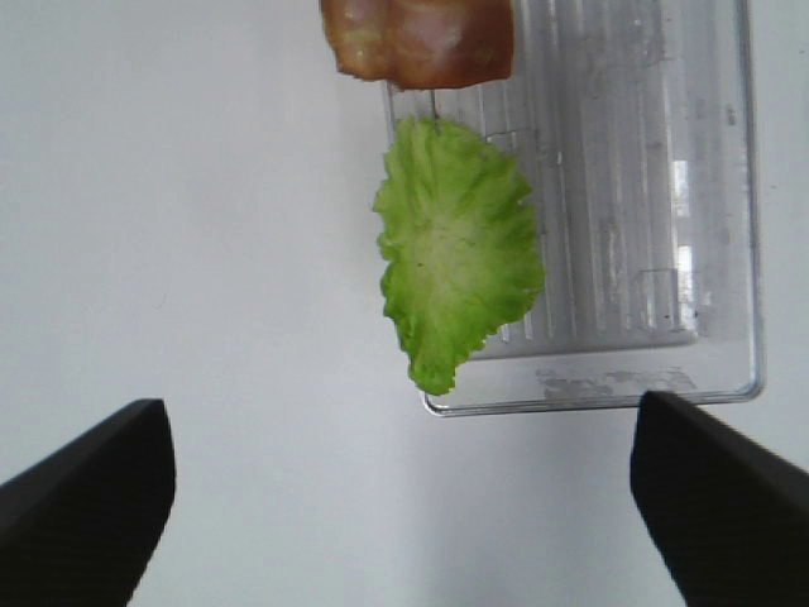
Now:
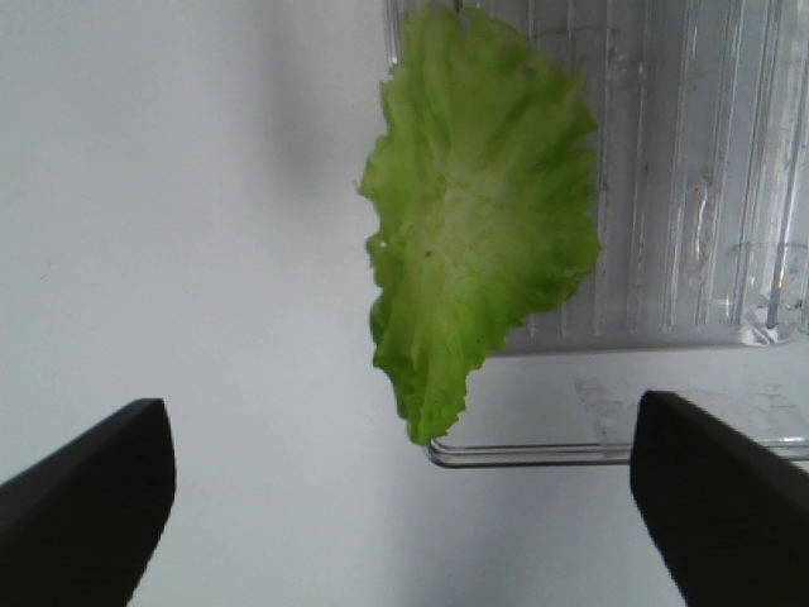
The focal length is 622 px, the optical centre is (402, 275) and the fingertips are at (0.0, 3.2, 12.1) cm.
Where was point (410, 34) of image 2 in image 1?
[401, 129]
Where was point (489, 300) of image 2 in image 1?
[470, 311]
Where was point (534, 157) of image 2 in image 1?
[491, 211]
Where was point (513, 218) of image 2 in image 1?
[481, 252]
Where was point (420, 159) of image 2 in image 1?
[411, 202]
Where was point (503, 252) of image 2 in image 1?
[476, 276]
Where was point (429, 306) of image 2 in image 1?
[422, 298]
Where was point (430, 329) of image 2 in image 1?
[423, 314]
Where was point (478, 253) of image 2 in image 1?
[458, 276]
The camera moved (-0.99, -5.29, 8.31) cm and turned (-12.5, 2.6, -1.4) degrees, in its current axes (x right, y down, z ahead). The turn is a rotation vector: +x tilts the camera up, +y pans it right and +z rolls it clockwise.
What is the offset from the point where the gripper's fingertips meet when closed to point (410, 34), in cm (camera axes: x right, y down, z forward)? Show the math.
Same point in image 1: (401, 129)
Lens distortion: small
Without the rotation = (401, 129) rotated by (12.5, -2.6, 1.4) degrees = (377, -25)
Disparity in y = -25 − 34 = -59 px
Pixels from centre = -25 − 275 = -300 px
Depth = (focal length × move down − pixels from centre × move ahead) ÷ disparity = (622 × (-5.29) − (-300) × 8.31) ÷ (-59) = (-3290.38 − (-2493)) ÷ (-59) = -797.38 ÷ (-59) = 13.5 cm
Right of the camera = (x − centre x) × depth ÷ focal length = (410 − 402) × 13.5 ÷ 622 = 0.2 cm
Down from the camera = (y − centre y) × depth ÷ focal length = (34 − 275) × 13.5 ÷ 622 = -5.2 cm
Offset = (right, down, depth) − fingertips = (0.2, -5.2, 13.5) − (0.0, 3.2, 12.1) = (0.2, -8.4, 1.4) cm
Is that point where the fingertips would close? no
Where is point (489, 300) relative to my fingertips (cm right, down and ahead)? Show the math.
Same point in image 1: (470, 311)
Lens distortion: small
Without the rotation = (470, 311) rotated by (12.5, -2.6, 1.4) degrees = (443, 176)
Disparity in y = 176 − 300 = -124 px
Pixels from centre = 176 − 275 = -99 px
Depth = (focal length × move down − pixels from centre × move ahead) ÷ disparity = (622 × (-5.29) − (-99) × 8.31) ÷ (-124) = (-3290.38 − (-822.69)) ÷ (-124) = -2467.69 ÷ (-124) = 19.9 cm
Right of the camera = (x − centre x) × depth ÷ focal length = (489 − 402) × 19.9 ÷ 622 = 2.8 cm
Down from the camera = (y − centre y) × depth ÷ focal length = (300 − 275) × 19.9 ÷ 622 = 0.8 cm
Offset = (right, down, depth) − fingertips = (2.8, 0.8, 19.9) − (0.0, 3.2, 12.1) = (2.8, -2.4, 7.8) cm
Is that point where the fingertips would close? no
